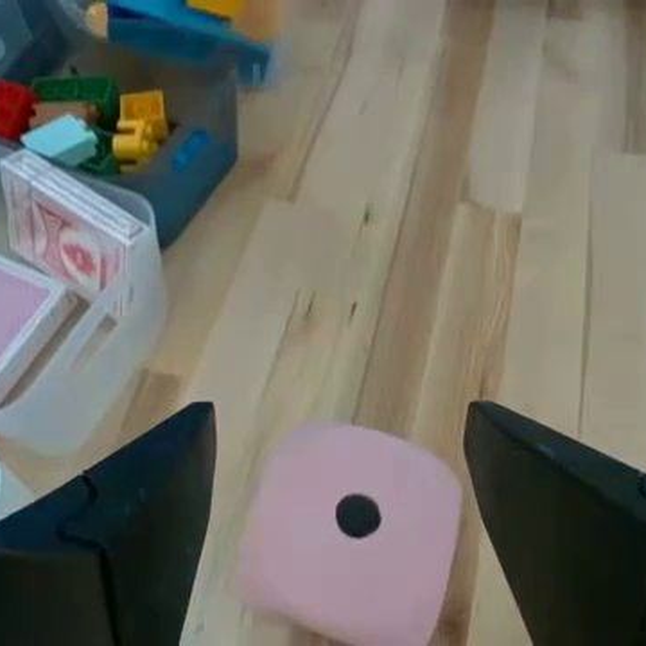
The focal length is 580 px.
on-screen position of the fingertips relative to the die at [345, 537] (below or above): above
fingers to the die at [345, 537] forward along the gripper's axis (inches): 3
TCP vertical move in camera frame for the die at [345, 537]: down
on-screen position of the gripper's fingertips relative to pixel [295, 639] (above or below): above
